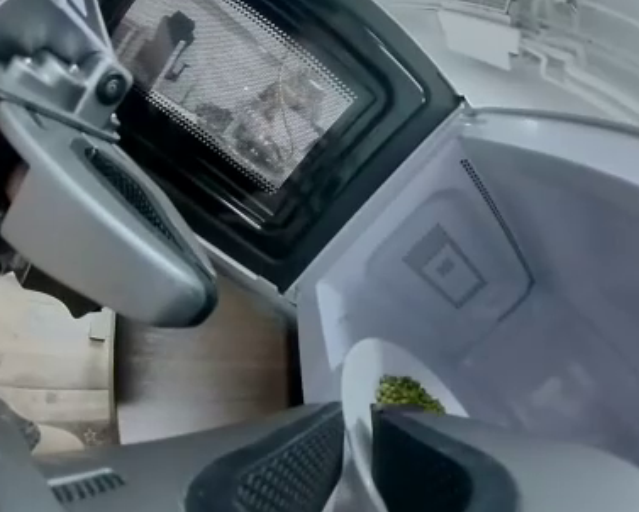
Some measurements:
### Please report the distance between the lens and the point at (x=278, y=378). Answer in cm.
18 centimetres.

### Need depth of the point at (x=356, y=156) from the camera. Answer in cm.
20 centimetres.

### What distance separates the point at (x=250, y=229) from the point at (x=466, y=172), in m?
0.19 metres.

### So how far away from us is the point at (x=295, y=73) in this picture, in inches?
7 inches.

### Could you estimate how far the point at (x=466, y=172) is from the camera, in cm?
19 centimetres.

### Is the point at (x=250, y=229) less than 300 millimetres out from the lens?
Yes.

